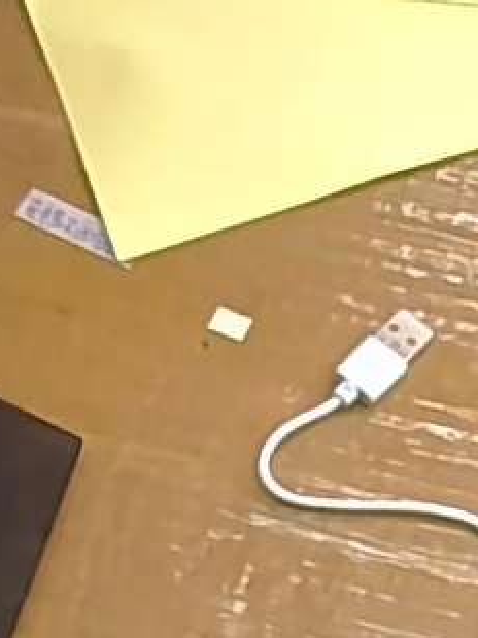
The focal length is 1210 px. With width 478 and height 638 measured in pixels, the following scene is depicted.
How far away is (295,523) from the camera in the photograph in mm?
299

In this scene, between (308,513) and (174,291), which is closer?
(308,513)

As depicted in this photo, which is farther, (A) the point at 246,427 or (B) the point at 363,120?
(B) the point at 363,120

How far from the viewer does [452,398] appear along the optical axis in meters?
0.314

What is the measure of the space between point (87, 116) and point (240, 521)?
13.7 cm

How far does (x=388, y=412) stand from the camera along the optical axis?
0.312 meters

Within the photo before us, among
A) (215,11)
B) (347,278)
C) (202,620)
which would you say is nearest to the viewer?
(202,620)

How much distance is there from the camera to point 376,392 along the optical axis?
31.5cm

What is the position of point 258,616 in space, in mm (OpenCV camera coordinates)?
(5, 72, 288)

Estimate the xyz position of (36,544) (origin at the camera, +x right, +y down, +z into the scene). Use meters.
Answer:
(-0.048, 0.054, 0.288)

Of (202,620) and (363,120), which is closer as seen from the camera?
(202,620)

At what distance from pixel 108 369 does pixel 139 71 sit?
103 millimetres

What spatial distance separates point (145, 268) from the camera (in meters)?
0.344

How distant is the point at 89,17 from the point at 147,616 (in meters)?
0.192

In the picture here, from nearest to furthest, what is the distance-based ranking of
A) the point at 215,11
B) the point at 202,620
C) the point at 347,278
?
the point at 202,620 → the point at 347,278 → the point at 215,11

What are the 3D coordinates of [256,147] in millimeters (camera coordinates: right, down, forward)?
(5, -50, 361)

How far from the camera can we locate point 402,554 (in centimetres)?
29.3

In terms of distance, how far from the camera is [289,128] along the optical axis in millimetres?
364

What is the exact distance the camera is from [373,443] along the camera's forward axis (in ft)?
1.012

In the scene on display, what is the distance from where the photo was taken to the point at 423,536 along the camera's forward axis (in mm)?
296

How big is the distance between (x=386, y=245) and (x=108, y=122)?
0.092 meters

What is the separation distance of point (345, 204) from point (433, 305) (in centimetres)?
4.3

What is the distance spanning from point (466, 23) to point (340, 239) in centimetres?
8.8
